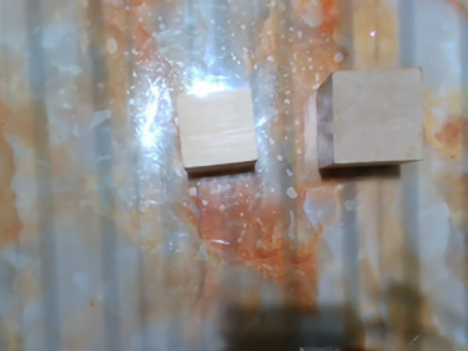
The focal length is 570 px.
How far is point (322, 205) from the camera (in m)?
0.426
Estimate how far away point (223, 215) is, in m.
0.425
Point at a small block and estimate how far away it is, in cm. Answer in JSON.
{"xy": [214, 115], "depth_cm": 37.3}
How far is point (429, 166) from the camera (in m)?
0.425
